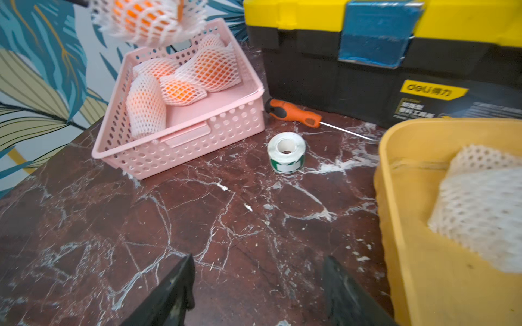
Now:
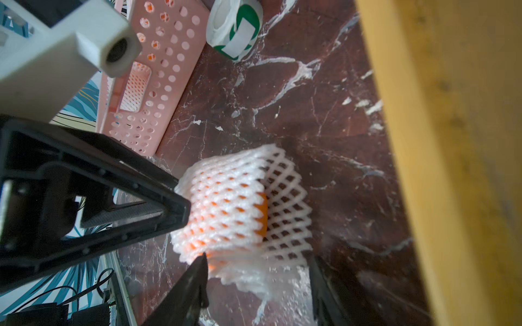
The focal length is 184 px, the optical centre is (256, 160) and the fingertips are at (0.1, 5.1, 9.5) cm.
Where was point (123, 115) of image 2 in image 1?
[159, 144]
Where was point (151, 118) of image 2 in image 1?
[174, 155]
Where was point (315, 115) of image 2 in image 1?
[330, 244]
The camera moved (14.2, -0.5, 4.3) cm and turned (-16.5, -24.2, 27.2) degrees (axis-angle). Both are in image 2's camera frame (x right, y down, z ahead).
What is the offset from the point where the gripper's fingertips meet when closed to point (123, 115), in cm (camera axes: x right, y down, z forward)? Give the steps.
In image 1: (159, 144)
Lens distortion: small
Without the rotation = (159, 144) rotated by (16.5, 24.2, -27.2) degrees = (232, 121)
Disparity in x = 232 - 123 = 109 px
Pixels from centre = 232 - 256 = -24 px
Depth = (focal length × move right - pixels from centre × move ahead) / disparity = (184 × 14.2 - (-24) × 4.3) / 109 = (2612.8 - (-103.2)) / 109 = 2716 / 109 = 24.9 cm
Right of the camera ≈ -18.0 cm
Down from the camera ≈ -5.7 cm
Offset = (right, down, depth) - fingertips = (-18.0, -5.7, 24.9) - (0.1, 5.1, 9.5) = (-18.1, -10.8, 15.4) cm
If I closed now, would that point be between the fingertips? no
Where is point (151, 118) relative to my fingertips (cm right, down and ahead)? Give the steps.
In image 1: (174, 155)
Lens distortion: small
Without the rotation = (174, 155) rotated by (16.5, 24.2, -27.2) degrees = (248, 123)
Disparity in x = 248 - 151 = 97 px
Pixels from centre = 248 - 256 = -8 px
Depth = (focal length × move right - pixels from centre × move ahead) / disparity = (184 × 14.2 - (-8) × 4.3) / 97 = (2612.8 - (-34.4)) / 97 = 2647.2 / 97 = 27.3 cm
Right of the camera ≈ -15.7 cm
Down from the camera ≈ -5.9 cm
Offset = (right, down, depth) - fingertips = (-15.7, -5.9, 27.3) - (0.1, 5.1, 9.5) = (-15.8, -11.0, 17.8) cm
If I closed now, would that point be between the fingertips? no
